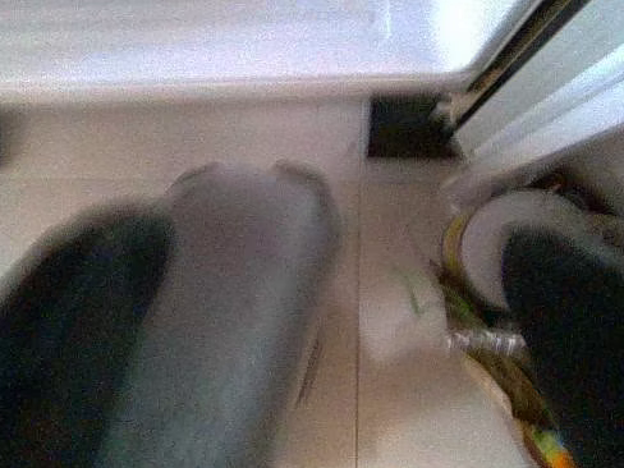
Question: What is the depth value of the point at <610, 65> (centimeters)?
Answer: approx. 19.9 cm

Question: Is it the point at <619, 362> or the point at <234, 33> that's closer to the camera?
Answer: the point at <619, 362>

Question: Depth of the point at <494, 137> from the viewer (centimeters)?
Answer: approx. 33.8 cm

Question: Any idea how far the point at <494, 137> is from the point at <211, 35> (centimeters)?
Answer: approx. 23.0 cm

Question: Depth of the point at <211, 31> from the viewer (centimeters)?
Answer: approx. 40.5 cm

